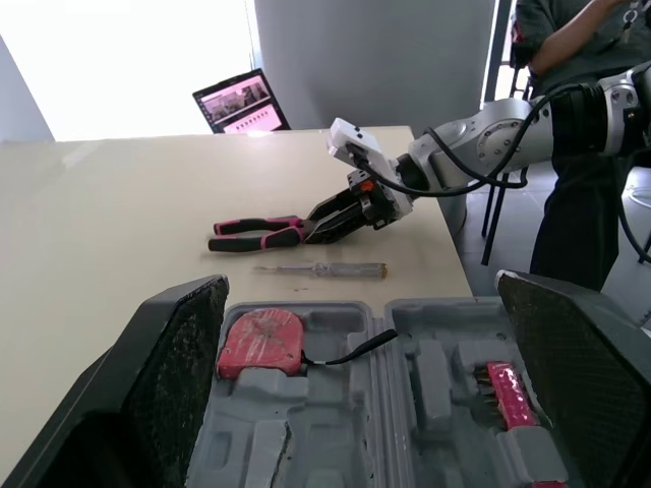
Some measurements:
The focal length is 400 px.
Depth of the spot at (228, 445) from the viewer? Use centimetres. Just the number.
23.2
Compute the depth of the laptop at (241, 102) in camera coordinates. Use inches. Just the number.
38.4
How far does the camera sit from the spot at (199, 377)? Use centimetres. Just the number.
8.1
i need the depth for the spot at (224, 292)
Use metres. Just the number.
0.104
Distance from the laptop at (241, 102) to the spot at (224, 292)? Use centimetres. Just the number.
95.8
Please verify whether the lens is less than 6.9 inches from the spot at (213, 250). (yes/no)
no
